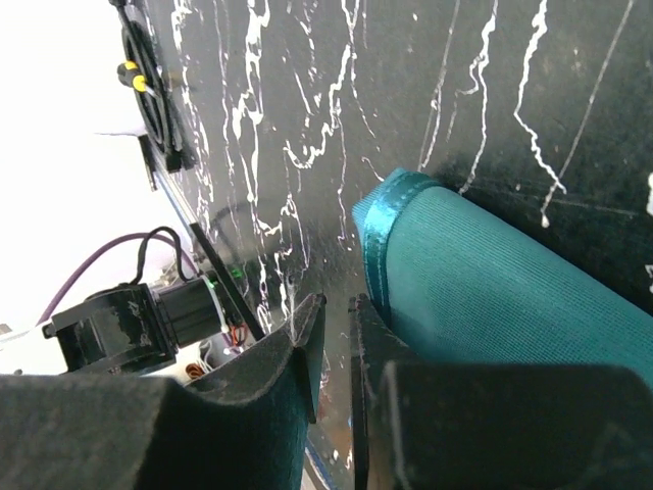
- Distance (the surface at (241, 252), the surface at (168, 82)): 17 cm
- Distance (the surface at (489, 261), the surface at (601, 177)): 3 cm
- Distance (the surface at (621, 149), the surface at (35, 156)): 65 cm
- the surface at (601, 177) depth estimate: 8 cm
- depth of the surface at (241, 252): 36 cm
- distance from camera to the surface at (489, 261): 10 cm
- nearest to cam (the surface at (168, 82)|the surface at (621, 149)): the surface at (621, 149)
